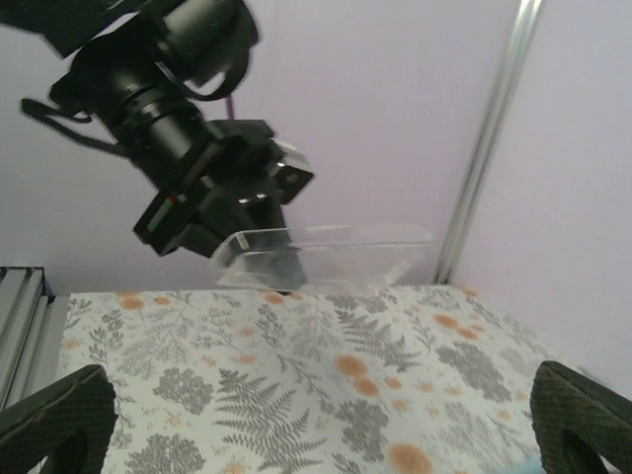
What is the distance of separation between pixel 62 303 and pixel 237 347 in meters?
0.238

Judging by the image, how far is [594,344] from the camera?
0.627 metres

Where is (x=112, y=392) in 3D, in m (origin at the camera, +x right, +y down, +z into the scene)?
(-0.048, 0.036, 0.098)

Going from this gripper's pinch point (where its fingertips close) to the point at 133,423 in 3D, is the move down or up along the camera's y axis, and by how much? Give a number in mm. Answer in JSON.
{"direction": "down", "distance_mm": 138}

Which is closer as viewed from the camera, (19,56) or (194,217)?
(194,217)

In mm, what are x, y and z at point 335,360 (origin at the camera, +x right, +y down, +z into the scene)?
(25, 158, 539)

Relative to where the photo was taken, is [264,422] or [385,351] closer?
[264,422]

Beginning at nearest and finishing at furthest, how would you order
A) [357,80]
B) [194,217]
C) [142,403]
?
[194,217], [142,403], [357,80]

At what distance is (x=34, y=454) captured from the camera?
0.233ft

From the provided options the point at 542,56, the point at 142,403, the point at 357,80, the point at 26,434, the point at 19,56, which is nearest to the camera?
the point at 26,434

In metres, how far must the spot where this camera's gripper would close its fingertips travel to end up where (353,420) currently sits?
0.389

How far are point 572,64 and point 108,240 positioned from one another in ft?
2.507

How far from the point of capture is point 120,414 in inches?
15.56

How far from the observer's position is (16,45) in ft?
1.609

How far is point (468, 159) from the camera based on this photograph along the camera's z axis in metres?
0.815

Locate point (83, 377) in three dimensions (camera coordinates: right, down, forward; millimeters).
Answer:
(-48, 29, 86)

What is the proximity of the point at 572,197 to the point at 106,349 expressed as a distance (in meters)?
0.696

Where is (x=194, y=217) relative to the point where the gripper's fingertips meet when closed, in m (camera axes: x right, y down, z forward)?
(-0.077, -0.046, 0.165)

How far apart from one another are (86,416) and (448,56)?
76.1 centimetres

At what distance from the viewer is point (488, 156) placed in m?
0.808

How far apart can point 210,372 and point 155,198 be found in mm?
271

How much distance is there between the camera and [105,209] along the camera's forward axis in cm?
60.0

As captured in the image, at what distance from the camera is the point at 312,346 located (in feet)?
1.838

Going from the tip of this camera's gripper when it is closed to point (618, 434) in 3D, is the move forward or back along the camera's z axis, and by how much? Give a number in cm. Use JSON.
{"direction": "back", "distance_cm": 2.8}

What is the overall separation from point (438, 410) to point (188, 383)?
28.5 cm

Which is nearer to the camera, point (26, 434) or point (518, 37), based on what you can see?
point (26, 434)

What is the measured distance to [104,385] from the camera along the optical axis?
9.3 cm
